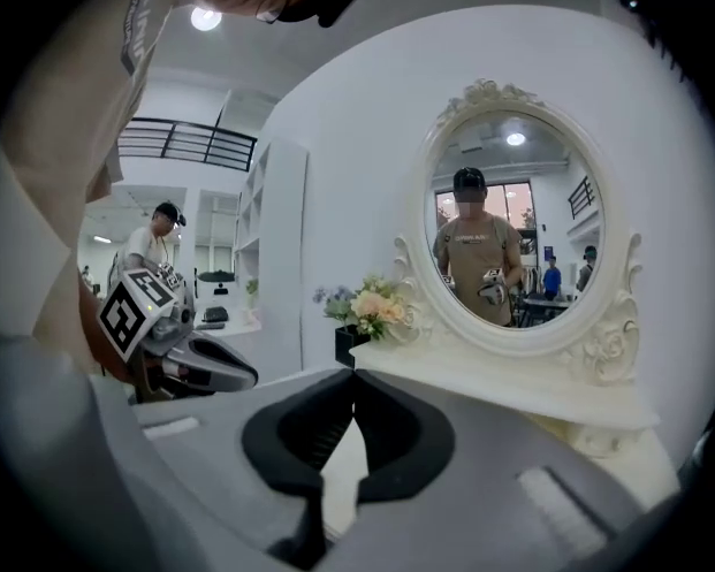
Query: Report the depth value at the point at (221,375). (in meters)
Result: 0.144 meters.
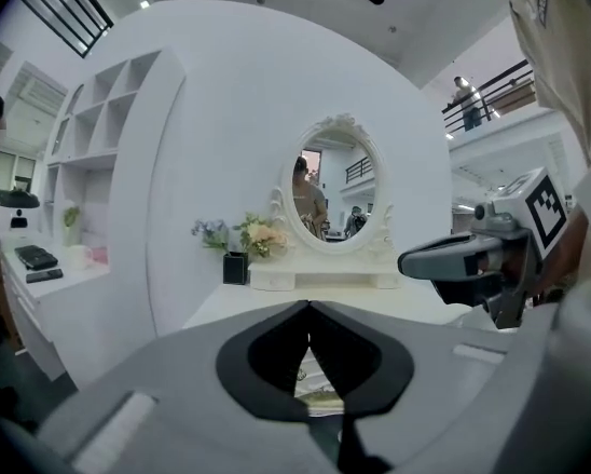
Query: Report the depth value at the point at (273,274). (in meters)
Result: 0.640 meters.
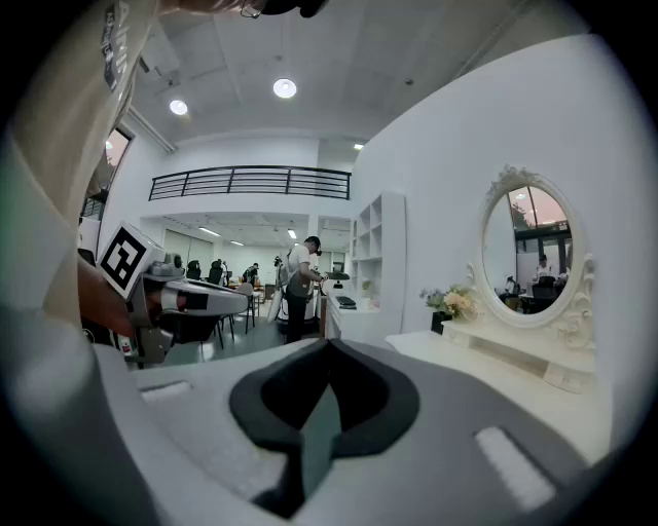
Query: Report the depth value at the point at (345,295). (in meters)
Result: 2.250 meters.
